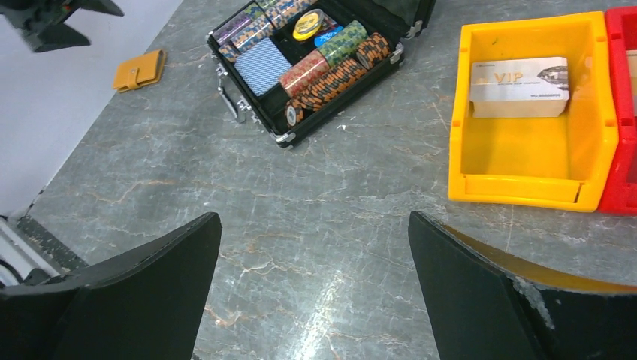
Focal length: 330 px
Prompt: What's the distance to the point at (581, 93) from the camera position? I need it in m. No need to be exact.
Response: 0.30

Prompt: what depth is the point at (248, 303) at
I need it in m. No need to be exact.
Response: 0.38

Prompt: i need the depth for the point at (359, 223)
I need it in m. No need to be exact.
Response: 0.37

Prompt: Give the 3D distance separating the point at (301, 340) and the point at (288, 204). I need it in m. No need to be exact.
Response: 0.16

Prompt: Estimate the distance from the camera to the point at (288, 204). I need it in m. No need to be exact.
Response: 0.41

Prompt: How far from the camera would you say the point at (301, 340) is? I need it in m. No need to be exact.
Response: 0.34

